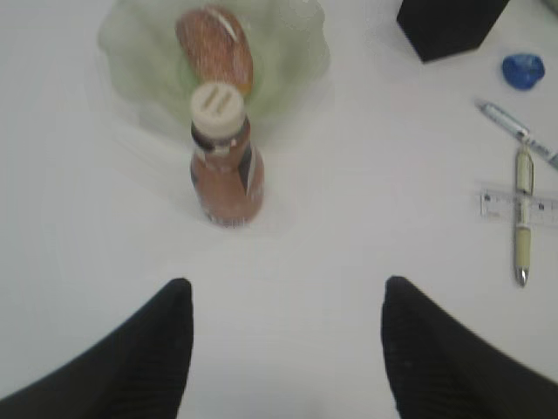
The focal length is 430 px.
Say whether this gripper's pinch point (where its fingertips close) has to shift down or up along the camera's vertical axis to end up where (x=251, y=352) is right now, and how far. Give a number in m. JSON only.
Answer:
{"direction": "down", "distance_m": 0.098}

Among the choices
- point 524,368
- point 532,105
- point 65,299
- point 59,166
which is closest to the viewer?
point 524,368

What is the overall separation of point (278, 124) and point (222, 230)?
12.6 centimetres

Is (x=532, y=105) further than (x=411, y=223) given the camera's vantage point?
Yes

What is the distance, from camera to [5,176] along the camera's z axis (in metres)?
0.407

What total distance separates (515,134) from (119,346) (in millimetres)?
463

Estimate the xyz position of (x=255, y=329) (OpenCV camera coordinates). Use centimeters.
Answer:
(-2.0, 11.3, 36.4)

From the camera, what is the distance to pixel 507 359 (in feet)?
0.260

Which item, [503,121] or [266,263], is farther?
[503,121]

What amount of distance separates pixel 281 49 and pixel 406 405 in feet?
1.379

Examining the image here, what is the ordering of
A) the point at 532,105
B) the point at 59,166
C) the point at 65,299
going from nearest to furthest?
the point at 65,299
the point at 59,166
the point at 532,105

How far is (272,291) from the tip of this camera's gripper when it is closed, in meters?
0.262

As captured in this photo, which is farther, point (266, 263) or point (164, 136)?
point (164, 136)

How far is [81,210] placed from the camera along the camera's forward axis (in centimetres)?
39.7

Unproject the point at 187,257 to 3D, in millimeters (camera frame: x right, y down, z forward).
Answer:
(-82, 55, 386)

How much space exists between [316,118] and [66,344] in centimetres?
30.7

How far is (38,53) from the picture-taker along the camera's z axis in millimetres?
464

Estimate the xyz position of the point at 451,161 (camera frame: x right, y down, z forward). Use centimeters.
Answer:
(17.1, -3.4, 42.9)

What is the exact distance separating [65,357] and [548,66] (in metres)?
0.562

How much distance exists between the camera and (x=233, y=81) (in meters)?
0.425

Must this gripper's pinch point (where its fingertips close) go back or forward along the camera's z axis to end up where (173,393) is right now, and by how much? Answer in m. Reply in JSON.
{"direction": "back", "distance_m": 0.019}

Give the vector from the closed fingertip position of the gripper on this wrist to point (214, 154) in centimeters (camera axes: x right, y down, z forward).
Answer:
(-4.6, -5.9, 16.8)

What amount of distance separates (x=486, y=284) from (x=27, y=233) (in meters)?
0.412

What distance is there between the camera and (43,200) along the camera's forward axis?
0.400 meters

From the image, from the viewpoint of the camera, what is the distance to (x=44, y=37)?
47.4 centimetres

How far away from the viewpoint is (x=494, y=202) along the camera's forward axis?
0.412m

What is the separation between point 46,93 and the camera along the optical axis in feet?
1.460
